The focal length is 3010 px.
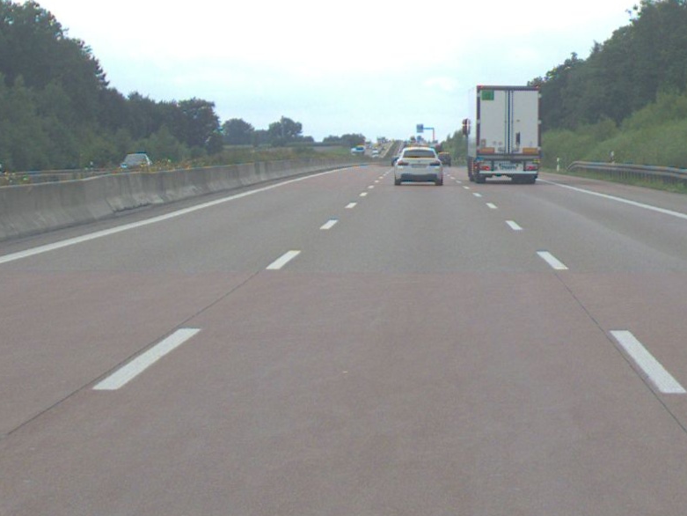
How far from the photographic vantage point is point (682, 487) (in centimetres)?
1350

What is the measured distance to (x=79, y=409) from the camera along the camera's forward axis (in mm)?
17262

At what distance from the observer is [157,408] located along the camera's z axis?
17.4 metres

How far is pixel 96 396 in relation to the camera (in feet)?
59.6

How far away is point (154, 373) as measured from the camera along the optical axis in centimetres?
1983

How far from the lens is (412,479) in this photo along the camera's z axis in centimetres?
1378

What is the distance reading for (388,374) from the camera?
19938 mm

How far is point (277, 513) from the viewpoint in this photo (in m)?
12.5

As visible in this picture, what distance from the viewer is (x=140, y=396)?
716 inches
